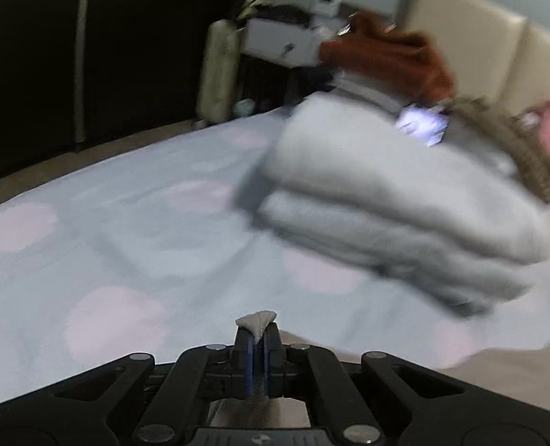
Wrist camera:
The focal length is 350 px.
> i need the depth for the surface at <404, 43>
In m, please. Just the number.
0.49
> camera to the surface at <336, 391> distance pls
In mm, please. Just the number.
73
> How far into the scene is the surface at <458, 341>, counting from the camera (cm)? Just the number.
26
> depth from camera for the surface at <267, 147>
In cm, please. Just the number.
49
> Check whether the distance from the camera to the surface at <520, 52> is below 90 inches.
yes
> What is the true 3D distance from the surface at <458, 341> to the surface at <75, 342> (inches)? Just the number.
12
